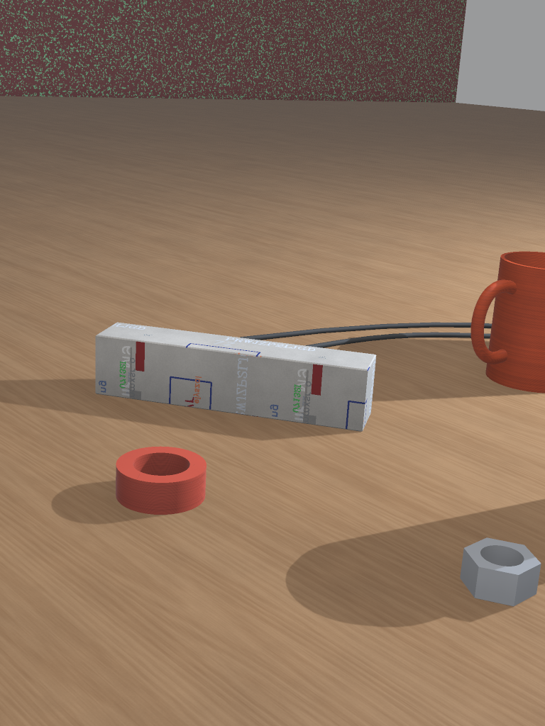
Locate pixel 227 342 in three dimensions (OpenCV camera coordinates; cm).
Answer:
(-3.2, -1.5, 69.9)

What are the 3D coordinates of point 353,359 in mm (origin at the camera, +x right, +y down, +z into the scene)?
(55, -3, 677)

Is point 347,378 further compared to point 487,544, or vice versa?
point 347,378

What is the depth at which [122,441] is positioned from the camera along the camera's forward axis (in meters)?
0.631

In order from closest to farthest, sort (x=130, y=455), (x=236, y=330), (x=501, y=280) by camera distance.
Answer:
1. (x=130, y=455)
2. (x=501, y=280)
3. (x=236, y=330)

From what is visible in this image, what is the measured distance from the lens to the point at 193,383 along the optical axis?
2.264ft

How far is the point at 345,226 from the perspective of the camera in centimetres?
146.7

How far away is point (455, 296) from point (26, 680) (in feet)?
2.528

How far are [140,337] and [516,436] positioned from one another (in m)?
0.272

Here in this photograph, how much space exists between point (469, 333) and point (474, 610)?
48.2cm

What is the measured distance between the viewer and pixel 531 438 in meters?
0.676

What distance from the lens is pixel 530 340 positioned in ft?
2.499

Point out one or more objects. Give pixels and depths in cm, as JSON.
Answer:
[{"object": "box", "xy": [235, 375], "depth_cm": 68.0}, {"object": "nut", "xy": [497, 578], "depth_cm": 46.3}]

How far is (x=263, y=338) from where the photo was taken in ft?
2.843

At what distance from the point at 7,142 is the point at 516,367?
185.3 cm

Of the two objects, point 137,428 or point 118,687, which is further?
point 137,428

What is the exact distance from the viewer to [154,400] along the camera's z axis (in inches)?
27.60

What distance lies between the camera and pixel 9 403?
2.246 feet
